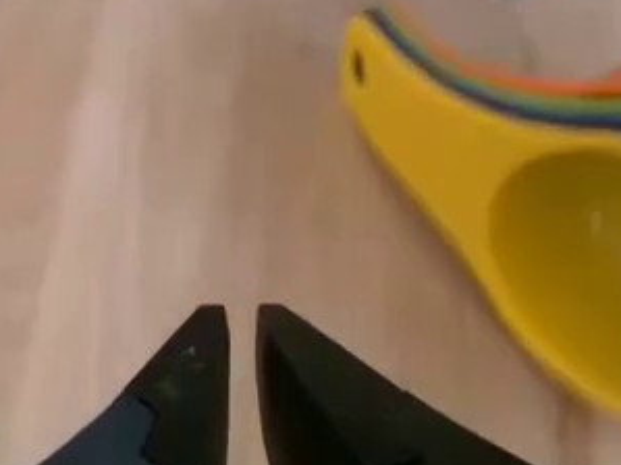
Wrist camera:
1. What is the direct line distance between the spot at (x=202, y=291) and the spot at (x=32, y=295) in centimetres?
4.5
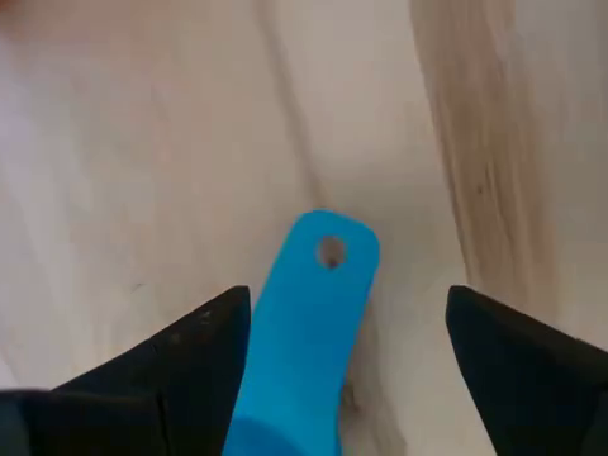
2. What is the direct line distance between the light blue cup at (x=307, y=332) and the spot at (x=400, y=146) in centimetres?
6.5
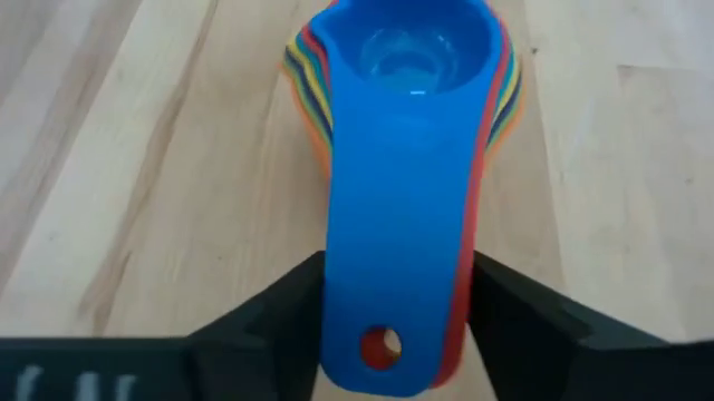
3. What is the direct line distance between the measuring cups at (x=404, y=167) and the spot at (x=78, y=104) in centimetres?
19.0
